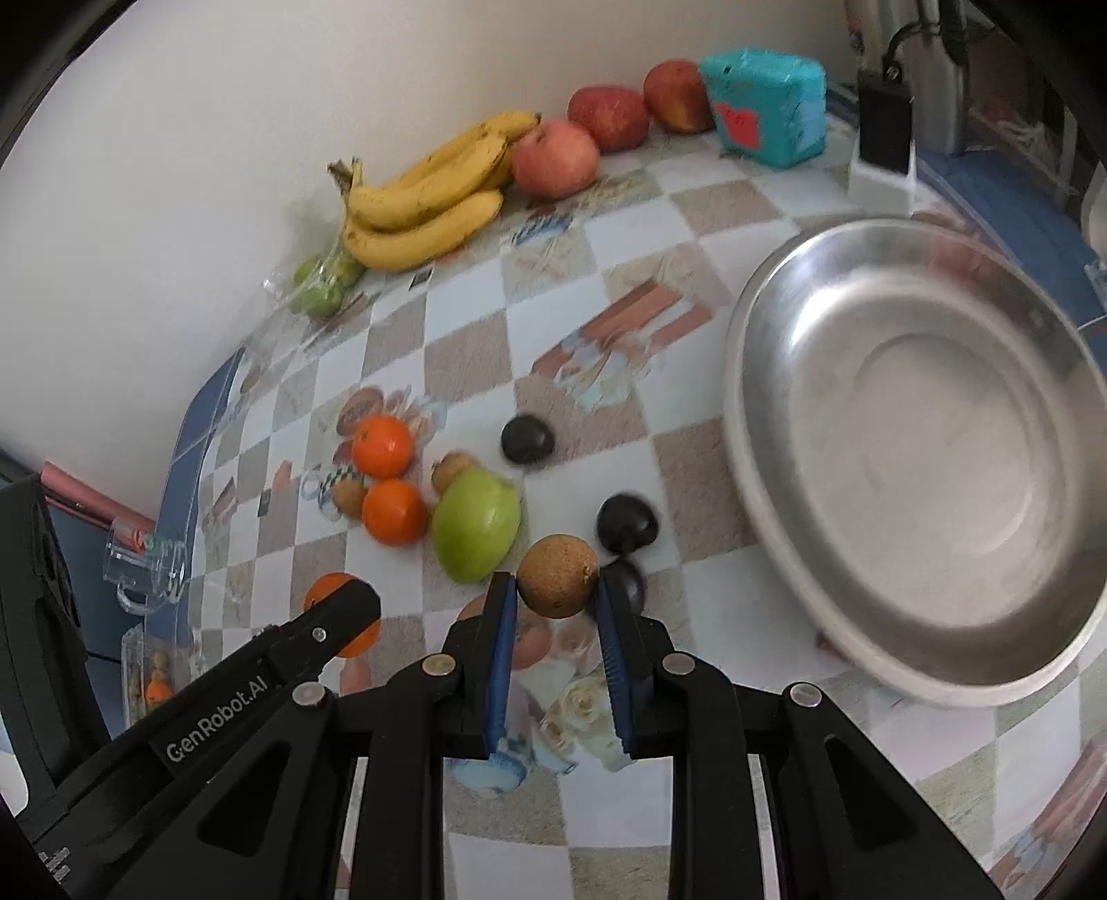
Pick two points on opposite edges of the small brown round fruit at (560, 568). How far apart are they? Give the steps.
True size: about 2.6 cm
Endpoints: (535, 612), (579, 539)
Size in the image = sqrt((579 - 535)^2 + (612 - 539)^2) = 85 px
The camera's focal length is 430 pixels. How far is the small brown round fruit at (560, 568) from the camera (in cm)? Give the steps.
Distance from the camera = focal length * true size / size in the image = 430 * 2.6 / 85 = 13.2 cm
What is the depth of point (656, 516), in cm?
16.8
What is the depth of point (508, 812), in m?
0.15
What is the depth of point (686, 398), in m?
0.19
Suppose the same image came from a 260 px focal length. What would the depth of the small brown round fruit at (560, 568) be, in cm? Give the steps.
Distance from the camera = focal length * true size / size in the image = 260 * 2.6 / 85 = 8.0 cm
